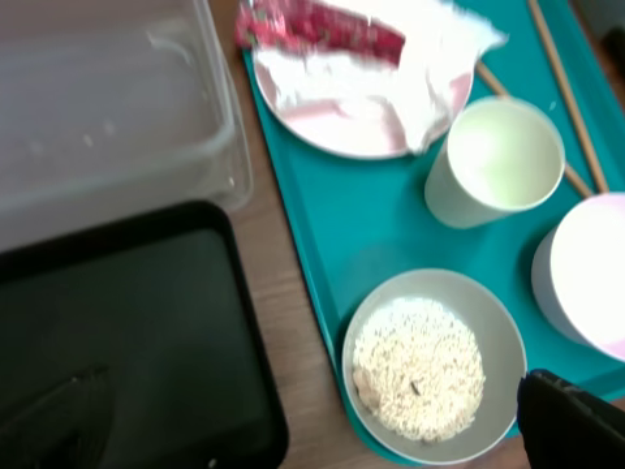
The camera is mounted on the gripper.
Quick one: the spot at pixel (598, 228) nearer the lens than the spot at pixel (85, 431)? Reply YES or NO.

NO

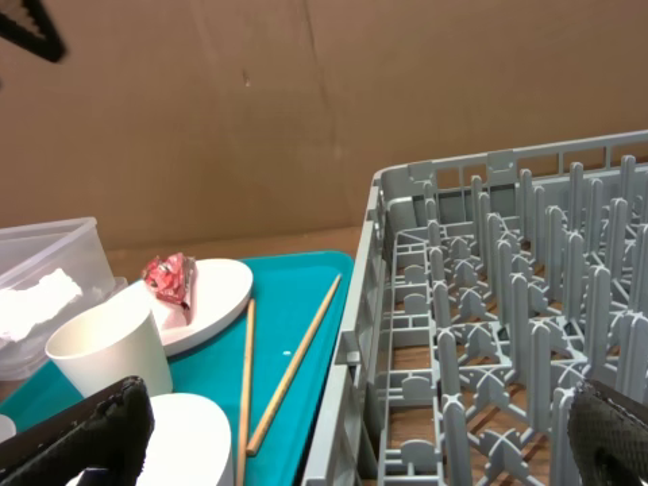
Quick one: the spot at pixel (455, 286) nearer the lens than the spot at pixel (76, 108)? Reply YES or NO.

YES

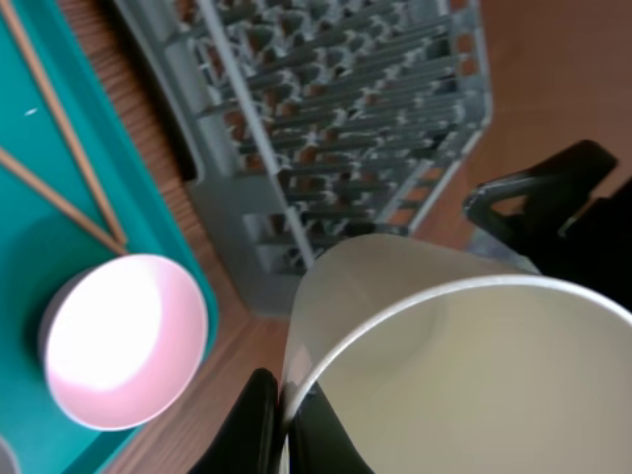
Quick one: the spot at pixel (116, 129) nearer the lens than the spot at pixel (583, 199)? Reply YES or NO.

NO

